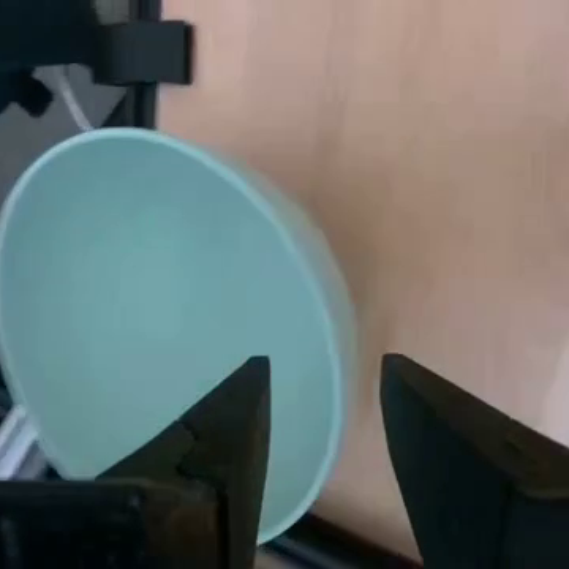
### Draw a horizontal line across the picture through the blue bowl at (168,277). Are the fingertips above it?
No.

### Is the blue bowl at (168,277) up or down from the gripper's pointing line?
Down.

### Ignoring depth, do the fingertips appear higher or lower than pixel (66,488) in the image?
Higher.

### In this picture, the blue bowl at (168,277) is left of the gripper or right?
Left!

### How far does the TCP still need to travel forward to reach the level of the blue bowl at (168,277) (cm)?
About 12.6 cm.

